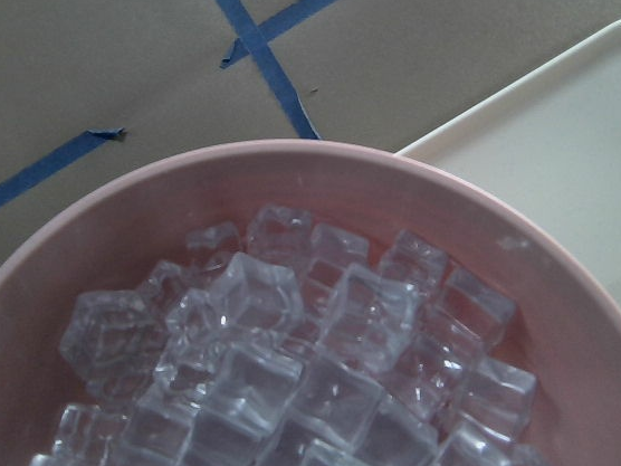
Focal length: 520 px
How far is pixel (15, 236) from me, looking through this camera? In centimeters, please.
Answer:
24.2
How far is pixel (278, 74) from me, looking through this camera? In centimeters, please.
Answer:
24.4
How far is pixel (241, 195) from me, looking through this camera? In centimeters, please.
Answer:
20.0
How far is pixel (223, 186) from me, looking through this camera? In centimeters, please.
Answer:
19.9
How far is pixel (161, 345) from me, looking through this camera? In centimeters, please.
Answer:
18.4
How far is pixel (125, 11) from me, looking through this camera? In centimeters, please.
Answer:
25.0
